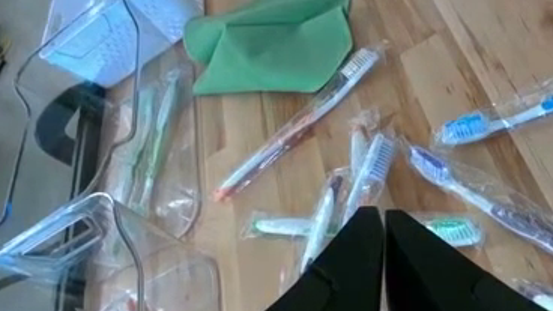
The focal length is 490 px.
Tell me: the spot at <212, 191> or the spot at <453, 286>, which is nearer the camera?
the spot at <453, 286>
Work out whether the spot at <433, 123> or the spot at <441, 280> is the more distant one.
the spot at <433, 123>
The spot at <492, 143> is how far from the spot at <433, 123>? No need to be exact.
5 centimetres
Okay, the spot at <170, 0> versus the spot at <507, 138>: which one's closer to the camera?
the spot at <507, 138>
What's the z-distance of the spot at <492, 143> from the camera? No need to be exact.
29 centimetres
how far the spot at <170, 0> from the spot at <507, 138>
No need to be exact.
40 centimetres
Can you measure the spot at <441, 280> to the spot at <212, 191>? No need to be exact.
38 centimetres
